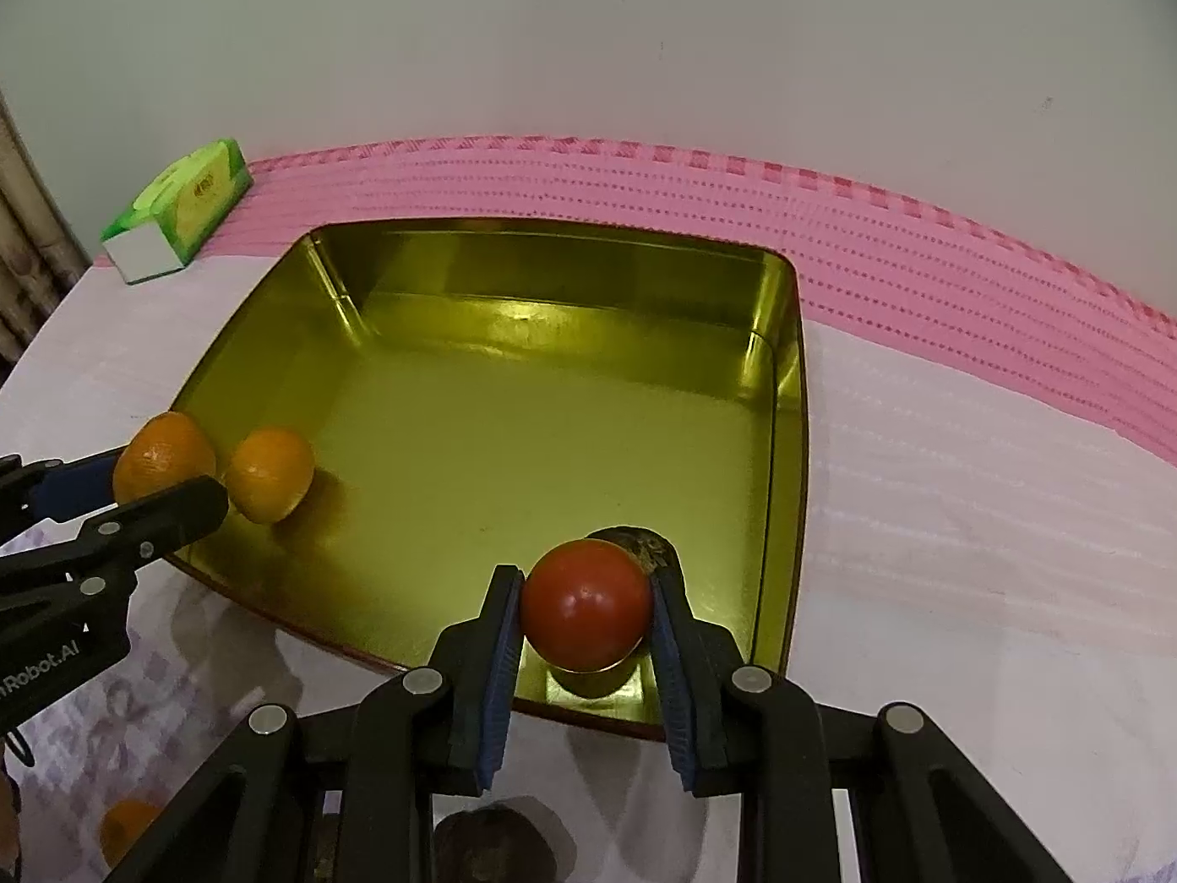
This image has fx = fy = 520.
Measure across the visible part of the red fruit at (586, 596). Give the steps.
Physical size ≈ 2.8 cm
Opposite edges: (586, 539), (586, 671)
Size in pixels = 671 - 539 = 132 px
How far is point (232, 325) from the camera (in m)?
0.193
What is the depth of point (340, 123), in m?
0.370
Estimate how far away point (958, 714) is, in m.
0.131
